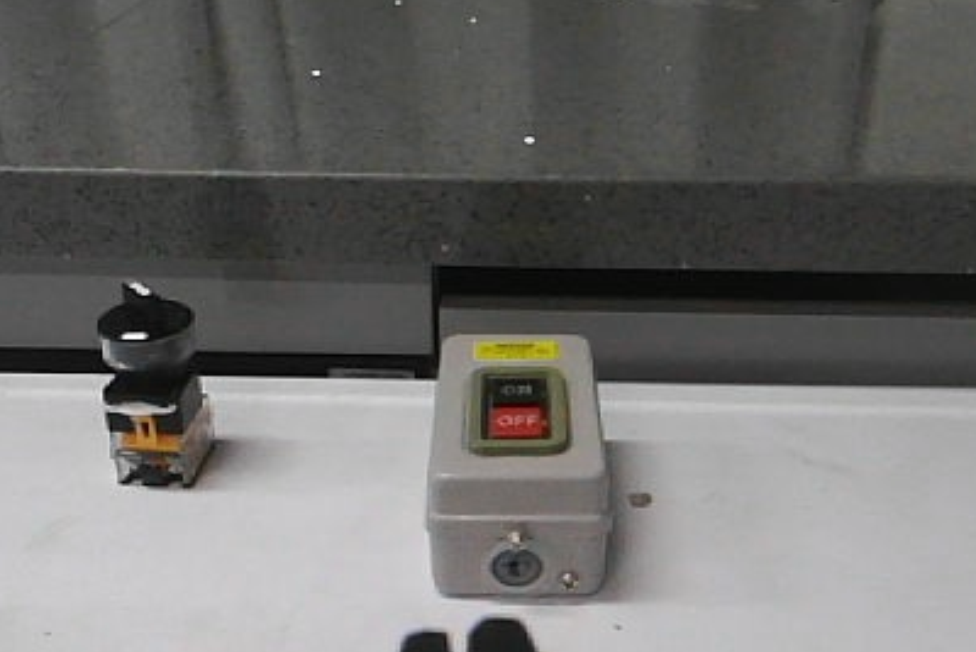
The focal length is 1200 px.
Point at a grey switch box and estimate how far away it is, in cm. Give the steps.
Location: (518, 455)
Edge pixels: (430, 466), (606, 466)
Apparent size = 606 - 430 = 176 px
Physical size ~ 5.5 cm
Distance = focal length * physical size / apparent size = 1200 * 5.5 / 176 = 37.5 cm
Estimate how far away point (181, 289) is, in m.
0.524
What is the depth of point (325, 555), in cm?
41.9
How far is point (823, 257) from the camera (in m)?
0.482
